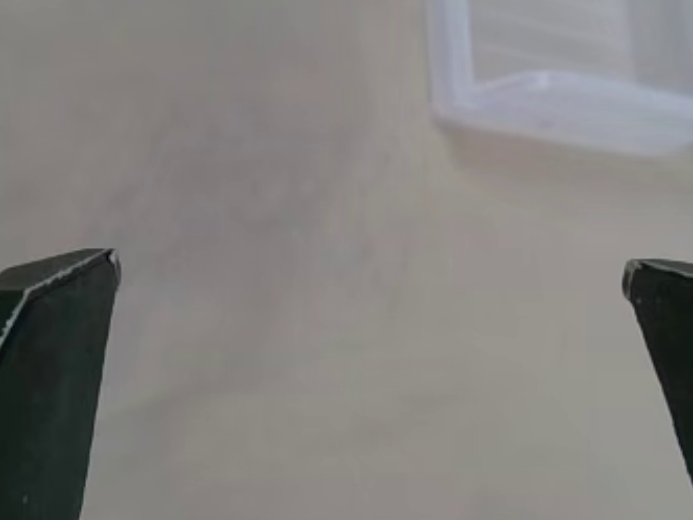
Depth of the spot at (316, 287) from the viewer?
214 mm

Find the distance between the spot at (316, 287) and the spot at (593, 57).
136 mm

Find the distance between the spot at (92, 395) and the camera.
94 mm

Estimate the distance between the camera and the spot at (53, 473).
79 mm

